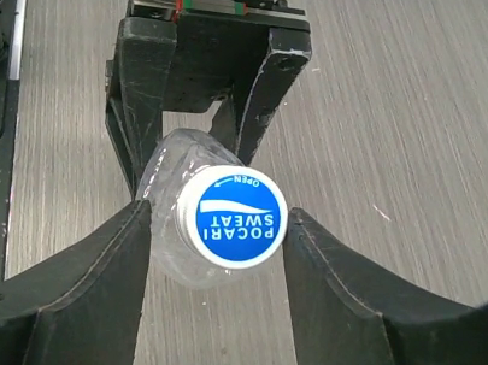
Side to side, the width of the blue label at (239, 212) is about 2.3 centimetres.
